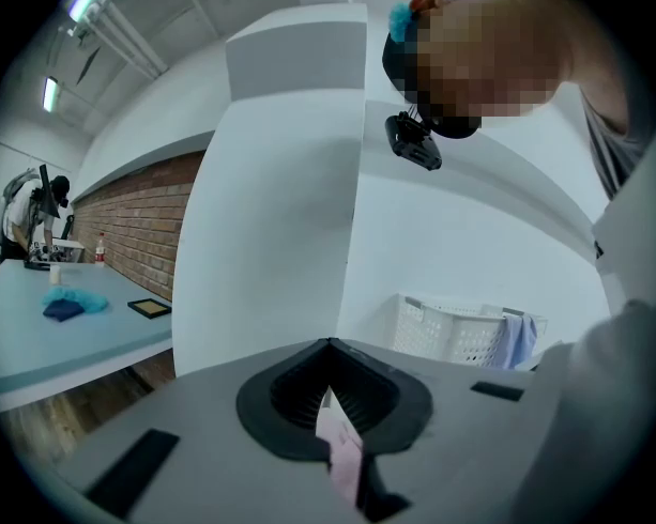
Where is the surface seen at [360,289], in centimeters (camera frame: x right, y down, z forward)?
(9.2, 7.8, 45.4)

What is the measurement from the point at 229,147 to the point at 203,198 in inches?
5.70

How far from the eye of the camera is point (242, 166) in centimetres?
30.4

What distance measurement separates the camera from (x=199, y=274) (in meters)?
0.299

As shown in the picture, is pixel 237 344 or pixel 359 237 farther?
pixel 359 237

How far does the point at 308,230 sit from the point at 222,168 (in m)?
0.276

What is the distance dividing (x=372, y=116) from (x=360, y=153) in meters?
0.247

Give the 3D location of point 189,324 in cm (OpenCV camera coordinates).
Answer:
(-32.4, 14.9, 29.6)

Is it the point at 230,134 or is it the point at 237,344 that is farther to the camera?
the point at 230,134

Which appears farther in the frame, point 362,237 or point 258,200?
point 362,237

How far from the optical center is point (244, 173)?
0.301 m

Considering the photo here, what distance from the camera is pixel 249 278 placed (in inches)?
11.26

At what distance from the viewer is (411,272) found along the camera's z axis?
1.462 ft

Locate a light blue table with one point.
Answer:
[65, 333]

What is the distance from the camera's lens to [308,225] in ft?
0.919

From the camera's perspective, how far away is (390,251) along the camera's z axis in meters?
0.454

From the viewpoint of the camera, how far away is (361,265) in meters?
0.458

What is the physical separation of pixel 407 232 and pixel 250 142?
0.482 metres
